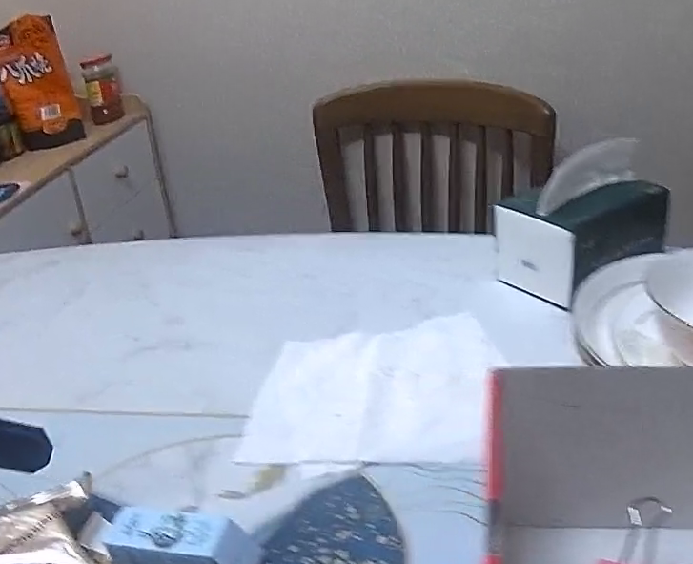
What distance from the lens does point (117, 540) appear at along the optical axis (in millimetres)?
362

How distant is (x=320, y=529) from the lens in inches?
15.57

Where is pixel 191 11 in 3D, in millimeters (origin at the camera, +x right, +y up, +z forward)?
(-313, 540, 1318)

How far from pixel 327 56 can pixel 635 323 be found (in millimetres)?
986

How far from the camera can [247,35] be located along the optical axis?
1323 millimetres

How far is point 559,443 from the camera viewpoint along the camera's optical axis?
1.111ft

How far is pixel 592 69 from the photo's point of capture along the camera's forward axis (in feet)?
3.97

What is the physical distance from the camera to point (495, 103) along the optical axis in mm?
1203

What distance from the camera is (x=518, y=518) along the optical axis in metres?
0.37

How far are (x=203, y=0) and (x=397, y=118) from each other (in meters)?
0.45

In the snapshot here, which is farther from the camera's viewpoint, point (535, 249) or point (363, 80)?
point (363, 80)

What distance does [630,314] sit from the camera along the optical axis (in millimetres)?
483

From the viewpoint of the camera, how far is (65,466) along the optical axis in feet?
1.56

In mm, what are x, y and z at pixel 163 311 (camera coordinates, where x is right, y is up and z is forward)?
(-174, -24, 662)

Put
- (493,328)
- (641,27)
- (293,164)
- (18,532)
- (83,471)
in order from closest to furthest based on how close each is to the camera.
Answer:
(18,532)
(83,471)
(493,328)
(641,27)
(293,164)

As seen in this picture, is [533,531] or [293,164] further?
[293,164]

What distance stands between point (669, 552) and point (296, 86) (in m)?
1.18

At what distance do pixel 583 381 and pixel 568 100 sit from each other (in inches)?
41.20

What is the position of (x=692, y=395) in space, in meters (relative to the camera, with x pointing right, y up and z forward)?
(0.167, -0.051, 0.312)

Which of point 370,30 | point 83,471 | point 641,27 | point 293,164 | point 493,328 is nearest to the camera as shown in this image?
point 83,471

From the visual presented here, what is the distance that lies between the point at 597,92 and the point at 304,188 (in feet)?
1.99

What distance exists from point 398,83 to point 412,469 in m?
0.97

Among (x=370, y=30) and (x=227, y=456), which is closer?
(x=227, y=456)
